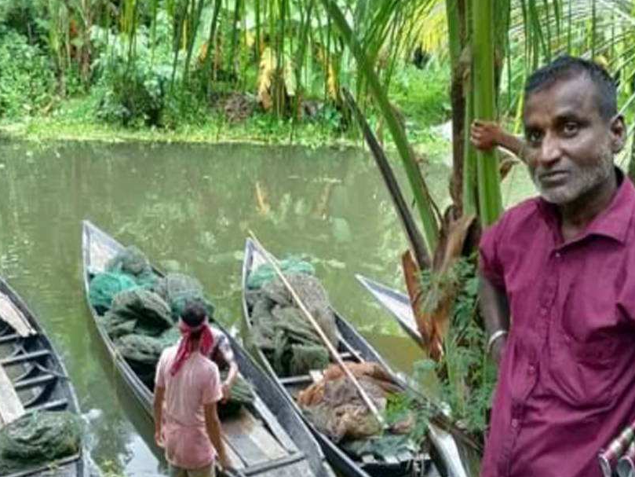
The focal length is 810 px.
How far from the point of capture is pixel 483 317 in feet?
4.98

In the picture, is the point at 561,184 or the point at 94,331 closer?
the point at 561,184

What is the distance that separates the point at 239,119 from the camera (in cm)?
1334

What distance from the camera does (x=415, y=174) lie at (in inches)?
70.8

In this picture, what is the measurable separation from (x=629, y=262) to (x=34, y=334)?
17.4 ft

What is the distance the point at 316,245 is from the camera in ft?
32.3

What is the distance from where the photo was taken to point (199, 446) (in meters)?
3.77

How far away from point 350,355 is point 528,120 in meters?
4.81

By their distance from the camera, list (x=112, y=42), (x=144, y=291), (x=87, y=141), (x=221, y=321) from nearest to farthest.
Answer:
1. (x=112, y=42)
2. (x=144, y=291)
3. (x=221, y=321)
4. (x=87, y=141)

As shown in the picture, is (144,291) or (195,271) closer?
(144,291)

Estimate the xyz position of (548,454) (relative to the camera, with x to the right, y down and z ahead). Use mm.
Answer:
(352, 330, 1267)

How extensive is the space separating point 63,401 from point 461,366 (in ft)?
12.5

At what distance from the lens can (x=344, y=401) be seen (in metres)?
4.83

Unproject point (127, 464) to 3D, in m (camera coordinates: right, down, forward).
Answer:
(-1.22, 1.45, 5.17)

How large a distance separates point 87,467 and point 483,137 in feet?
10.8

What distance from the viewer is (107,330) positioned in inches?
233

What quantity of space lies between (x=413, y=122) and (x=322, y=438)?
984 cm

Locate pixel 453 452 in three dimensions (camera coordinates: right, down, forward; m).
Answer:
(0.66, 1.04, 4.01)

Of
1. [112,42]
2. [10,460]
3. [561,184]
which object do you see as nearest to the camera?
[561,184]

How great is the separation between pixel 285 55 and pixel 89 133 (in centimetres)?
1381

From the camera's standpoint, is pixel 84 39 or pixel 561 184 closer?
pixel 561 184

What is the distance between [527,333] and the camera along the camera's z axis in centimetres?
130

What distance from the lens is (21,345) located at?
19.0 feet
